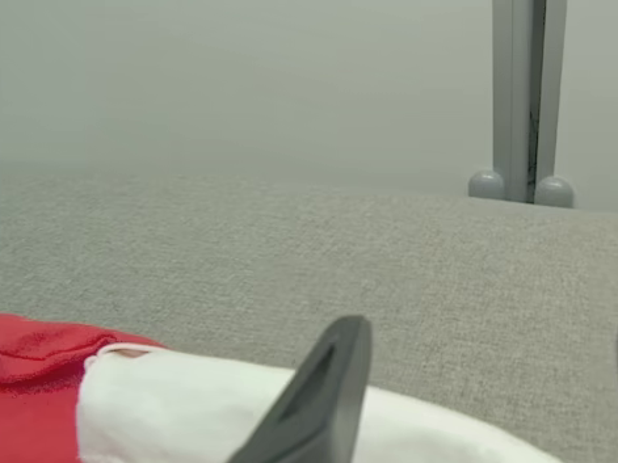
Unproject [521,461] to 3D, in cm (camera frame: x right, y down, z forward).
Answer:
(4.5, 5.0, 13.0)

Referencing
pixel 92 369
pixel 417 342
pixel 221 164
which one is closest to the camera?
pixel 92 369

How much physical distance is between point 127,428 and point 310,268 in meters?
0.14

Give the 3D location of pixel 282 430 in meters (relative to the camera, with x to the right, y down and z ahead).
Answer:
(-0.003, 0.025, 0.084)

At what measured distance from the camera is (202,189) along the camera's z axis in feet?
1.35

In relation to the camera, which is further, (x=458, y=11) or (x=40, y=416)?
(x=458, y=11)

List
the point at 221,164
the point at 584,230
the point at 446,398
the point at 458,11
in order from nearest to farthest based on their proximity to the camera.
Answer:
1. the point at 446,398
2. the point at 584,230
3. the point at 458,11
4. the point at 221,164

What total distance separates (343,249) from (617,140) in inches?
14.92

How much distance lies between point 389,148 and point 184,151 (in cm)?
25.3

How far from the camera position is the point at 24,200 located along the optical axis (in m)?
0.43

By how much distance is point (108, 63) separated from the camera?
0.80 m

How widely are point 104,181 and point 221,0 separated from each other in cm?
32.0

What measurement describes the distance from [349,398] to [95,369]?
113mm

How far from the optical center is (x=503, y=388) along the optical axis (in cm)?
21.6

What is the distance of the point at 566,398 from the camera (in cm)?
20.7

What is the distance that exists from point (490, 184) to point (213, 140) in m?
0.32

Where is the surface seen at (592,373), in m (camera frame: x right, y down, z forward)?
(0.101, 0.051, 0.215)

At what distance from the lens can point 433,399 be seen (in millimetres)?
218

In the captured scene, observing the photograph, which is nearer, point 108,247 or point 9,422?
point 9,422

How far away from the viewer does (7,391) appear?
238 millimetres

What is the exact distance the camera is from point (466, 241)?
31.5 cm

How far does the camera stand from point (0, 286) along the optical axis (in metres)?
0.34

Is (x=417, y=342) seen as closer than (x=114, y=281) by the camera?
Yes
